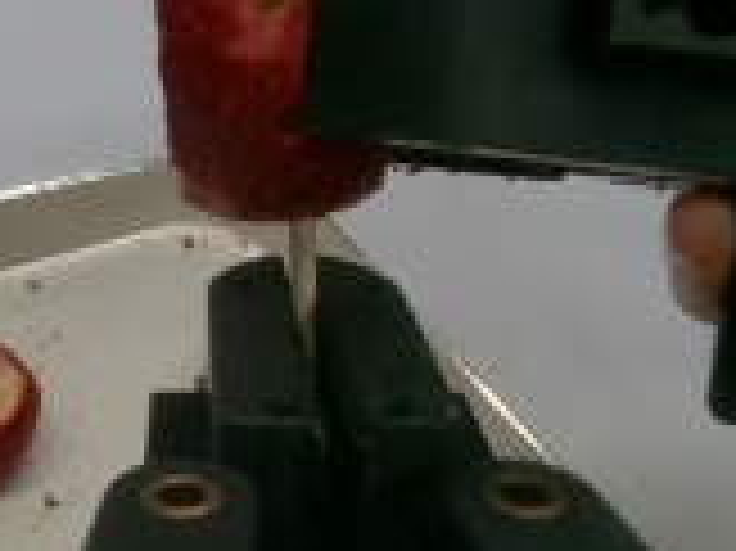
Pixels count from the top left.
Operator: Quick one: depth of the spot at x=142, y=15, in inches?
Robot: approx. 12.7 inches
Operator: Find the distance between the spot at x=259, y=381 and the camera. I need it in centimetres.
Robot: approx. 7.4 centimetres
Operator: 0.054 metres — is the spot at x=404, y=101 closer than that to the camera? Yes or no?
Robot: no
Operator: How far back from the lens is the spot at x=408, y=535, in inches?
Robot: approx. 2.8 inches
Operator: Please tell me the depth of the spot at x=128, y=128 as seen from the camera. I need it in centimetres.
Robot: approx. 27.6 centimetres
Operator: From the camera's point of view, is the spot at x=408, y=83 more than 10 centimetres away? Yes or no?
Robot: no
